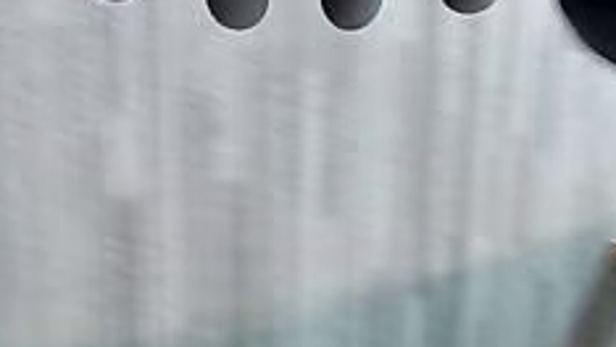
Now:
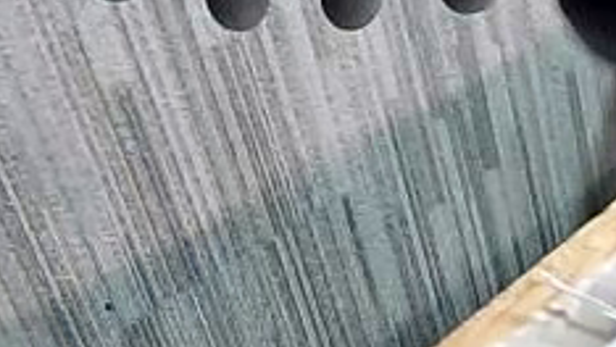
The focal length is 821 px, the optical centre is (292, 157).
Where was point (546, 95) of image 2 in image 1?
[515, 297]
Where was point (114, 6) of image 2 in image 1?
[145, 123]
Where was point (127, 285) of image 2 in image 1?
out of view
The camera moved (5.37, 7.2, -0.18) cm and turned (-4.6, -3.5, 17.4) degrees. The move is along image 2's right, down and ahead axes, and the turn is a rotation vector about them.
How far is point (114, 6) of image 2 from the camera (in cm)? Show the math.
In image 1: (145, 123)
Lens distortion: small
Corrected for the turn = (145, 123) rotated by (4.6, 3.5, -17.4) degrees = (182, 96)
Disparity in y = 96 - 6 = 90 px
Pixels from centre = 96 - 157 = -61 px
Depth = (focal length * move down - pixels from centre * move ahead) / disparity = (821 * 7.2 - (-61) * (-0.18)) / 90 = (5911.2 - 10.98) / 90 = 5900.22 / 90 = 65.6 cm
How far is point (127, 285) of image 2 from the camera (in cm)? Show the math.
In image 1: out of view, so can't triangulate
Depth by eye ~ 68.9 cm
